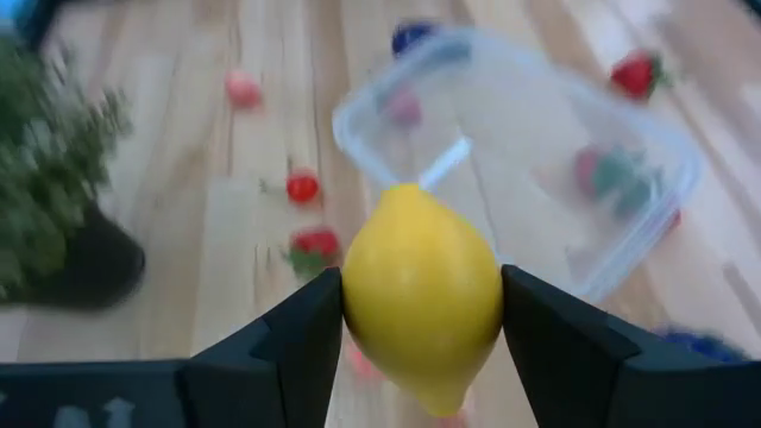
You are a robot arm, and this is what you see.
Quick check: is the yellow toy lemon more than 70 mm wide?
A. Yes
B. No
B.

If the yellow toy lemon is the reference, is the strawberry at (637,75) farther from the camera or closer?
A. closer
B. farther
B.

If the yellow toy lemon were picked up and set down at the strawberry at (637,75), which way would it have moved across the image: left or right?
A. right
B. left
A.

